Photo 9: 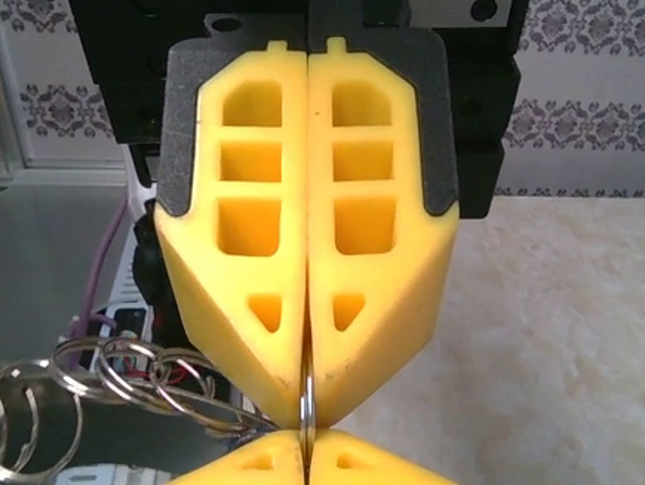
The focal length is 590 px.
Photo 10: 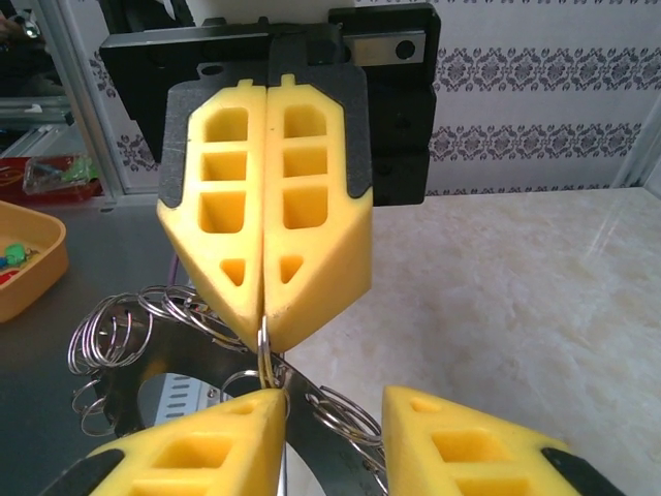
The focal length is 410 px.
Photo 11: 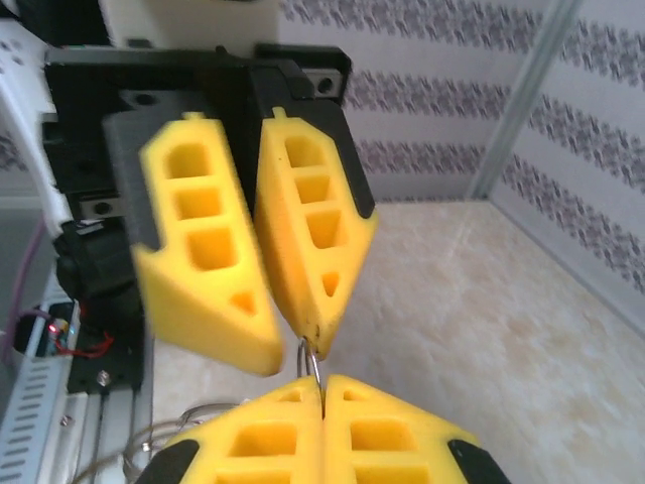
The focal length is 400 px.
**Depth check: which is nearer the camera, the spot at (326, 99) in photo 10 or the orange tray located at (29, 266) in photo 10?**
The spot at (326, 99) in photo 10.

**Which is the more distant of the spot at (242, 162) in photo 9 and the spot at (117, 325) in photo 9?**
The spot at (117, 325) in photo 9.

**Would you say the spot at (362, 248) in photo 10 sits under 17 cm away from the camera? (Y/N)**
Y.

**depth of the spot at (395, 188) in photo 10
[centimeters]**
About 15.6 cm.

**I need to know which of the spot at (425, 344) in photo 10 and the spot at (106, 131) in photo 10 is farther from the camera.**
The spot at (106, 131) in photo 10.

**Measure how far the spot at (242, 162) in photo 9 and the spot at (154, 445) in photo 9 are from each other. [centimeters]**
About 38.6 cm.

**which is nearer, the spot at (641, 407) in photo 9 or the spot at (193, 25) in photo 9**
The spot at (193, 25) in photo 9.

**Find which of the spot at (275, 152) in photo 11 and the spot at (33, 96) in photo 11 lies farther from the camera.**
The spot at (33, 96) in photo 11.

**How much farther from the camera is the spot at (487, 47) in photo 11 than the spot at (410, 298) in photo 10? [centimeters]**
20.2 cm.

